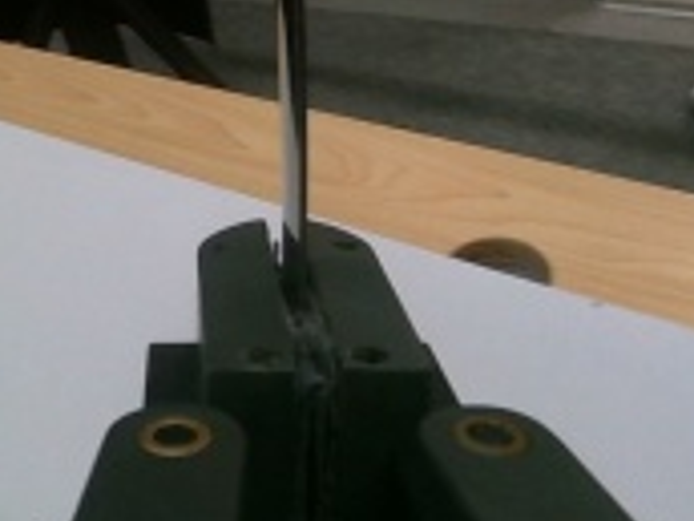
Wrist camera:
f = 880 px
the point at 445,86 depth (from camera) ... 64.8in
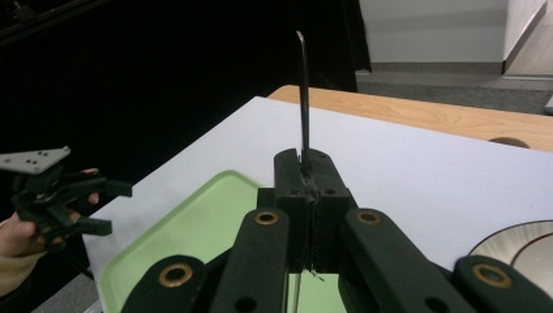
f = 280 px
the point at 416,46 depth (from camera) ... 68.3in
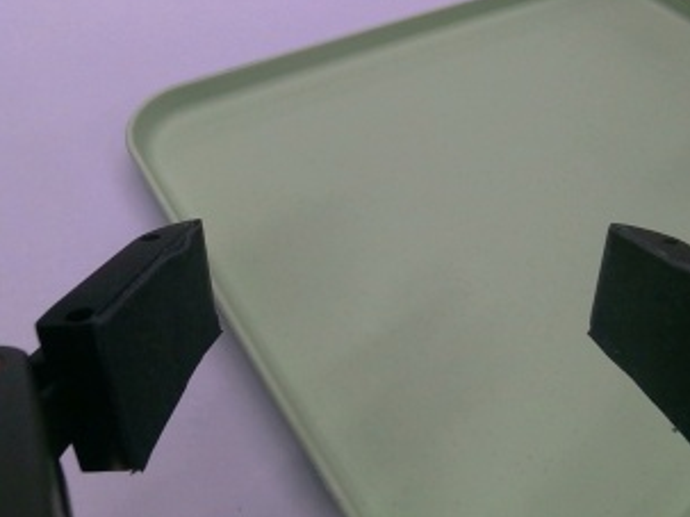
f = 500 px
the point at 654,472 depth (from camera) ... 6.4in
